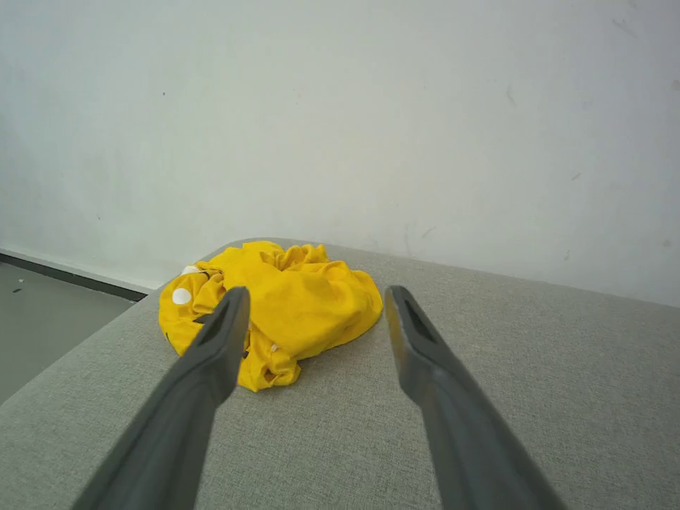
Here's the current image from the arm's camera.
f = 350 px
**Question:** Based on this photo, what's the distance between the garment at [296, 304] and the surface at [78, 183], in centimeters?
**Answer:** 93.4 cm.

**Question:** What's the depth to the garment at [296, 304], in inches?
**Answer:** 11.3 in.

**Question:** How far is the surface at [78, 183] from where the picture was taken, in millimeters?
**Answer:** 904 mm.

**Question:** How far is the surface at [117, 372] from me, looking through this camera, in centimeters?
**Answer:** 31.8 cm.

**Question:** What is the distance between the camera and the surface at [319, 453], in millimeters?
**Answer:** 245 mm.

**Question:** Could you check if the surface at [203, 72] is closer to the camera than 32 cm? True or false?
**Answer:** False.

